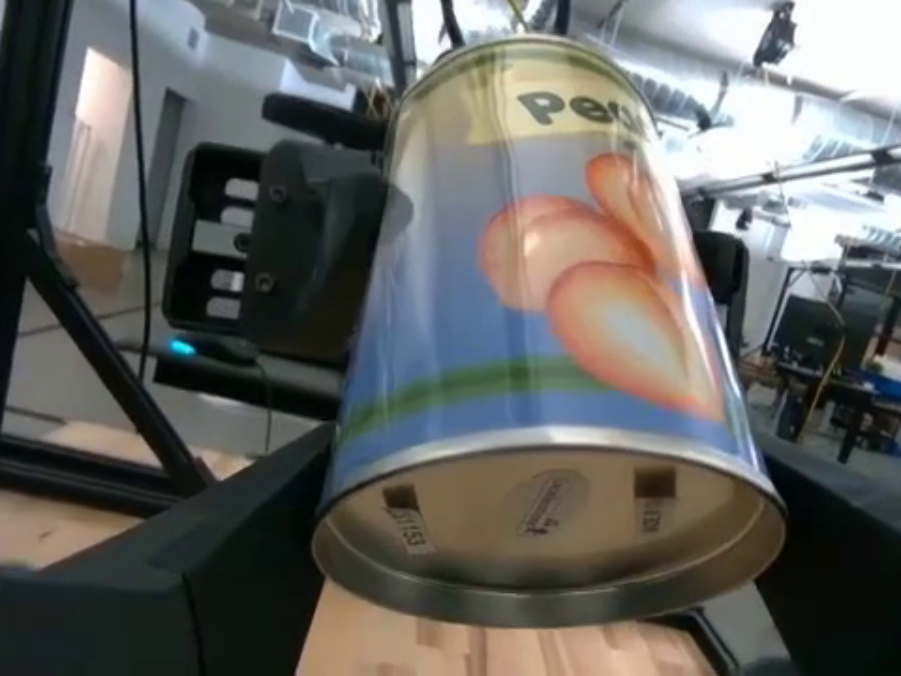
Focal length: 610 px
What's the camera depth reading for the peach-slice label at pixel (618, 312)? Report lengths in m. Return JSON.
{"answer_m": 0.08}
How wide do my fingers need to spread to hold the labelled can? Report lengths in m. Return JSON.
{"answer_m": 0.06}
Estimate the distance between the camera and the labelled can. Report lengths in m. Return JSON.
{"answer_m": 0.08}
Length of the labelled can (longest side)? Report lengths in m. Return JSON.
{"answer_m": 0.10}
